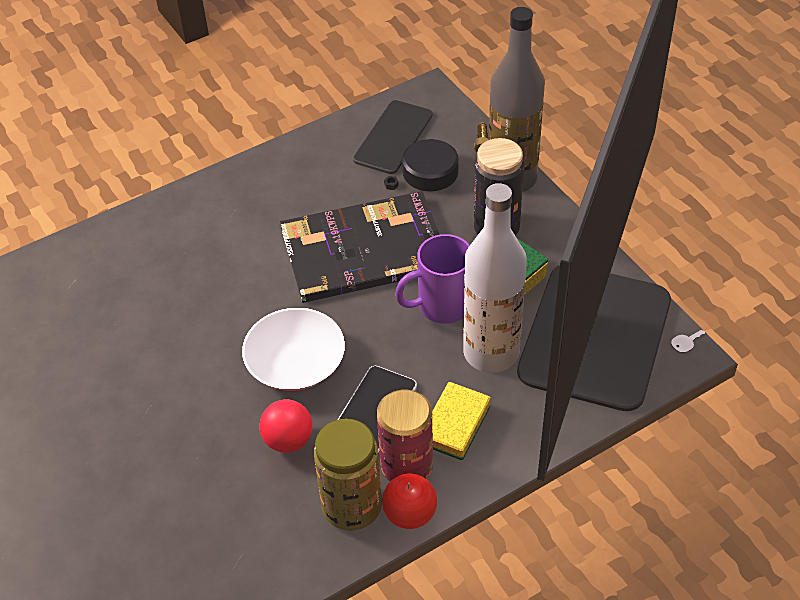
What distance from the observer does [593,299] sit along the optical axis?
1464 mm

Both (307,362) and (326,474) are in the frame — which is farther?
(307,362)

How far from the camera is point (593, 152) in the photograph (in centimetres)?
310.2

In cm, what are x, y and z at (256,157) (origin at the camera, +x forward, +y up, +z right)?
(192.6, 22.1, -22.3)

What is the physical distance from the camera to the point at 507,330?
1.585 meters

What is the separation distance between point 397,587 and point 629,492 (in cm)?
50.4

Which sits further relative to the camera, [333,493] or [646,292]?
[646,292]

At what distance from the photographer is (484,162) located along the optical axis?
1.689m

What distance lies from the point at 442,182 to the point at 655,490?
948mm

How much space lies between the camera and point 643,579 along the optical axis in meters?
2.355

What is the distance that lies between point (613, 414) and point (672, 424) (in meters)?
1.025

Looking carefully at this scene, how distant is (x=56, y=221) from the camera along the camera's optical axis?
9.848 feet

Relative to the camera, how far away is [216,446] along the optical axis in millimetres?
1587

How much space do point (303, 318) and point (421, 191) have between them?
0.965ft

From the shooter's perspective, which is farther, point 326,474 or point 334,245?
point 334,245

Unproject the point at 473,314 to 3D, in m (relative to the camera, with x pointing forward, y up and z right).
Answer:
(1.573, -0.018, 0.093)

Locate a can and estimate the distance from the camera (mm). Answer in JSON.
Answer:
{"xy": [430, 165], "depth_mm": 1854}

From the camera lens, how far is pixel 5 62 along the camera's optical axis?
3393 millimetres
